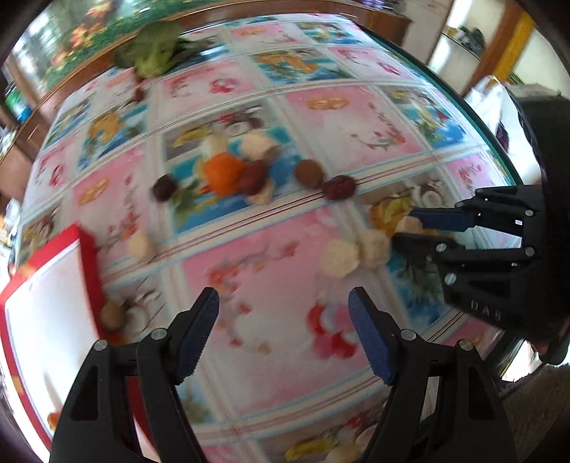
* **estimated width of the brown round fruit at (309, 174):** 2 cm
